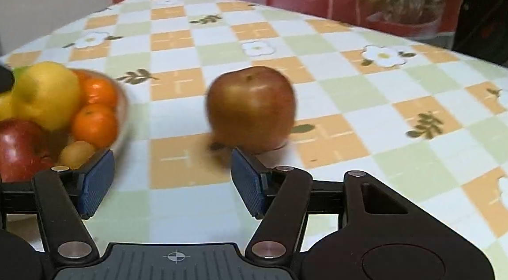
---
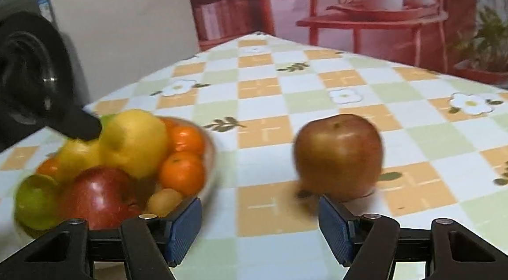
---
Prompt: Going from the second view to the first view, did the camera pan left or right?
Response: right

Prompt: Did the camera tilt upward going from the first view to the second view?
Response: yes

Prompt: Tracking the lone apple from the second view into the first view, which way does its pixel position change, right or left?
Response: left

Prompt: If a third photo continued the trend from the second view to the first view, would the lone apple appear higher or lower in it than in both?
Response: higher

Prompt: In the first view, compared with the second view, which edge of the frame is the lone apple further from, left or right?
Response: right

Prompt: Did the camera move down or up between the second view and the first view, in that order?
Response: down

